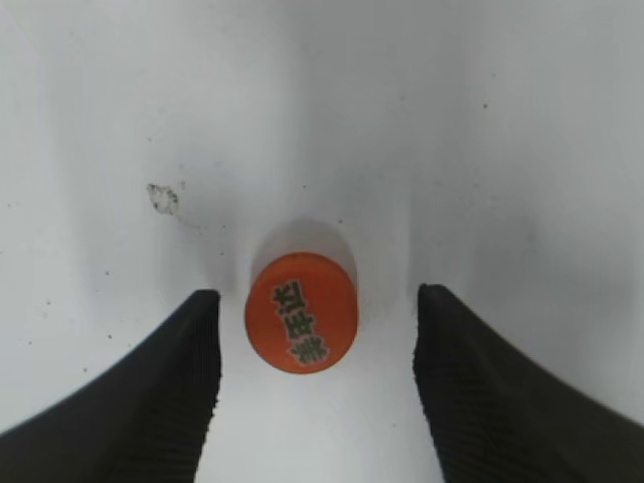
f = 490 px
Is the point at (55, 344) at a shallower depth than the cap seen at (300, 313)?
no

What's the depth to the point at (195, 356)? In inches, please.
3.9

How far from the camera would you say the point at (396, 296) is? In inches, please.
5.1

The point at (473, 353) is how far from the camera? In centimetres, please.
8.7

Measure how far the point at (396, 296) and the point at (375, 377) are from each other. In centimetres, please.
2.4

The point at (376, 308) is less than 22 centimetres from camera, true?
yes

